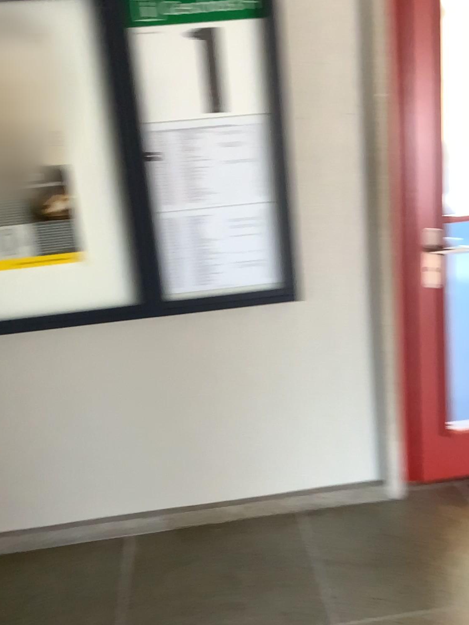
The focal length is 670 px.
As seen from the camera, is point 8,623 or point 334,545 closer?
point 8,623

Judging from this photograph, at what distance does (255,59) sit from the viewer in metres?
2.25

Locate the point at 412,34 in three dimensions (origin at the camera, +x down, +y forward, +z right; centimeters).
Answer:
(-95, 227, 61)

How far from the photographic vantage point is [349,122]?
7.64 ft

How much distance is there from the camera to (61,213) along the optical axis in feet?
7.71

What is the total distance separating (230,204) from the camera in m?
2.39

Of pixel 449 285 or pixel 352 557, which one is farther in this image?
pixel 449 285

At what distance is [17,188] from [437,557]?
1.94m

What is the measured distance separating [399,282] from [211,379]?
0.81 metres

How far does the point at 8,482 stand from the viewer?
8.62ft

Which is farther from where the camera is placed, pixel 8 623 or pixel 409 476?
pixel 409 476

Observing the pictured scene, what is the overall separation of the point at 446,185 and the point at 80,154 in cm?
132

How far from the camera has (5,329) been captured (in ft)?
8.03

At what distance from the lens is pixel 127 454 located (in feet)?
8.63

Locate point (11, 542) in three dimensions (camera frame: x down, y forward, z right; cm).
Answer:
(89, 263, -87)

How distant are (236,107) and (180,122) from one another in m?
0.20

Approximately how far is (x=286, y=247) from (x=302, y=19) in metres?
0.78

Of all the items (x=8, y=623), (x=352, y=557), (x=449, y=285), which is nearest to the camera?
(x=8, y=623)

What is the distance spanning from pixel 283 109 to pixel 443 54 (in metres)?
0.59

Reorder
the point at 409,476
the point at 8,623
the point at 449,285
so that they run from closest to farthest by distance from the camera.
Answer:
the point at 8,623, the point at 449,285, the point at 409,476

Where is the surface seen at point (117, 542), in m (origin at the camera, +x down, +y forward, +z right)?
(0.89, 2.61, -0.45)

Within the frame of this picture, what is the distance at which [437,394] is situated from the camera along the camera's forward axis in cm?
267

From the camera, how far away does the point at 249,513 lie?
2.68 meters
